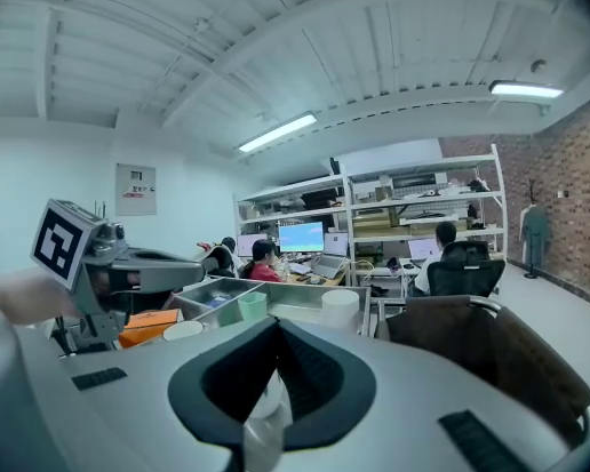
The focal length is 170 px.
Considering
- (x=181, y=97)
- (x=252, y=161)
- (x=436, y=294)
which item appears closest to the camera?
(x=436, y=294)

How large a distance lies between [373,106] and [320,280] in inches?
91.65

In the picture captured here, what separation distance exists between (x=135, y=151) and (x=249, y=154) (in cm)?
223.3

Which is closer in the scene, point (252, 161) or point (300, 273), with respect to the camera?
point (300, 273)

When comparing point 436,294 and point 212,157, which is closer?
point 436,294

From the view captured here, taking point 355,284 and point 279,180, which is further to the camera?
point 279,180

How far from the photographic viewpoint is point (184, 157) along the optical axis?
192.6 centimetres

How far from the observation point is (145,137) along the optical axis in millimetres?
1417

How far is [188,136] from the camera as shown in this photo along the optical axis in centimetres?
211.4

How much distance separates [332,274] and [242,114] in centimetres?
232.2

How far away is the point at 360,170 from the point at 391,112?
1276 millimetres

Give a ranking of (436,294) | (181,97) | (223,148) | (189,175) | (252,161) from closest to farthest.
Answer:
1. (436,294)
2. (181,97)
3. (189,175)
4. (223,148)
5. (252,161)

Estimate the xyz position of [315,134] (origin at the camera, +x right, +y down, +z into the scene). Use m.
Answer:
(0.373, -1.777, 2.750)

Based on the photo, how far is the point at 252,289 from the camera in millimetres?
493

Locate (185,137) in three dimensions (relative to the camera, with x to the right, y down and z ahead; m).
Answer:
(-1.614, -1.490, 2.070)

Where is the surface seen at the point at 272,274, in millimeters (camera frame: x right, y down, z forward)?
(-189, 334, 1440)

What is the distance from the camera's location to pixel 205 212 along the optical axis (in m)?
2.42

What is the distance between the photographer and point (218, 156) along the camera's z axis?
269.9 cm

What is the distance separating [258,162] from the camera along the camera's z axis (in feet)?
11.06

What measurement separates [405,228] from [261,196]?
85.39 inches

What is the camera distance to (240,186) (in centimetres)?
318.0

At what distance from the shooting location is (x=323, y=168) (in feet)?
11.59

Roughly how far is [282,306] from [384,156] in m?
4.77
